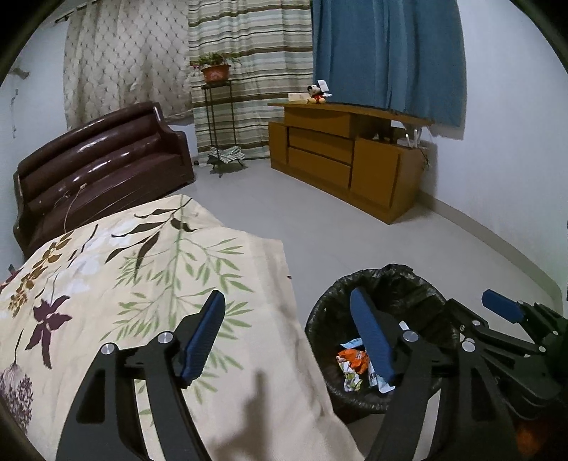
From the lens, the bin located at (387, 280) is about 13.9 in away.
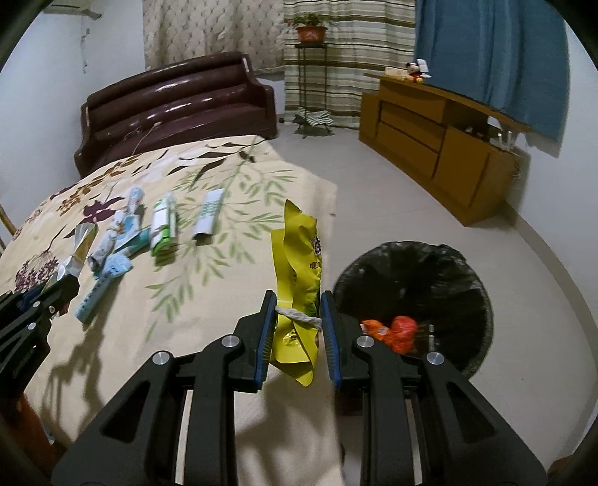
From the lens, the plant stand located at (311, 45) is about 61.8 in away.
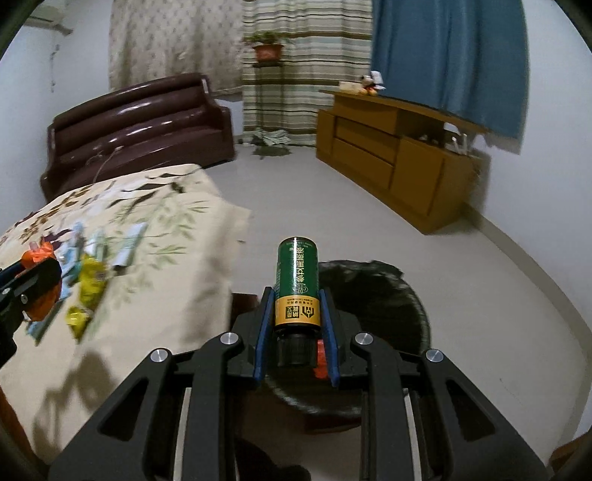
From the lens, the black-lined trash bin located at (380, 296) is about 13.4 in away.
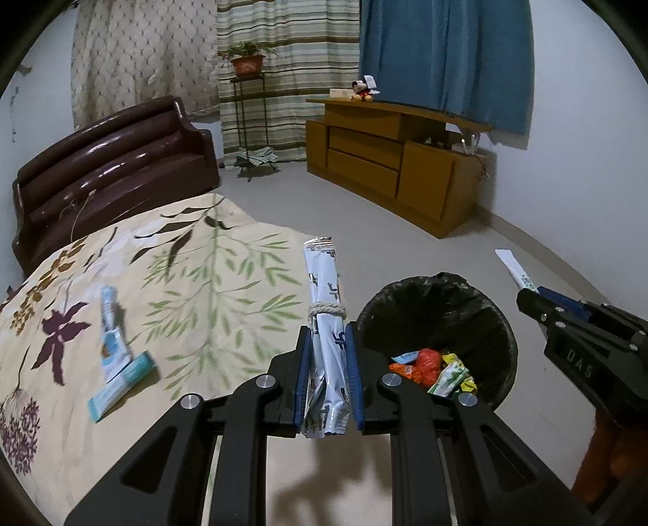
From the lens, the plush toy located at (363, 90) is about 55.5 in away.
